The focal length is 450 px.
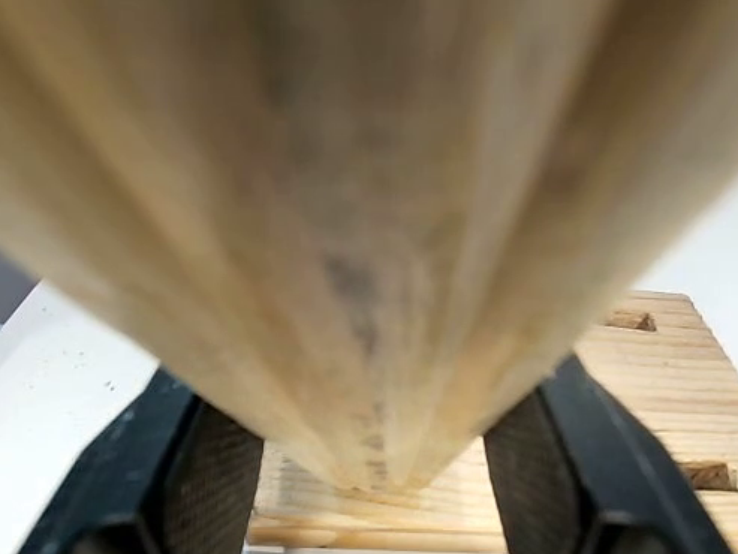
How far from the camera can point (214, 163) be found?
3.9 centimetres

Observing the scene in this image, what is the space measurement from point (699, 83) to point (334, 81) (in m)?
0.029

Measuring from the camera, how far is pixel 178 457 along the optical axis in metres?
0.061

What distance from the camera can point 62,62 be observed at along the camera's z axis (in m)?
0.034

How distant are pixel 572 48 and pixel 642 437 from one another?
2.00 inches

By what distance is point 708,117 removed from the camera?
0.037 m

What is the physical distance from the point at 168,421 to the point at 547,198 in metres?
0.056

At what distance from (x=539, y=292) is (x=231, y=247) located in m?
0.034

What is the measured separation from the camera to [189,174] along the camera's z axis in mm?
40

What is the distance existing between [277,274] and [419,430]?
0.039 metres

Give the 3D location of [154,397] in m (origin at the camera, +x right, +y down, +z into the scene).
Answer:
(-0.031, 0.017, 0.067)

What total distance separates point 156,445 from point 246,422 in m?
0.015

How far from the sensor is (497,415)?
0.243 ft

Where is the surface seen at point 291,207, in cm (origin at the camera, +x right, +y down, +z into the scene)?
(-0.7, -0.6, 4.1)

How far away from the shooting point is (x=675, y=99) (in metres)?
0.036

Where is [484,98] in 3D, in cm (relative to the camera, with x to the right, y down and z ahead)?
(0.9, -1.4, 3.5)

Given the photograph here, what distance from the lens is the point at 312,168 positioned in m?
0.039

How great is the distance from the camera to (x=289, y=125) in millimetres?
36
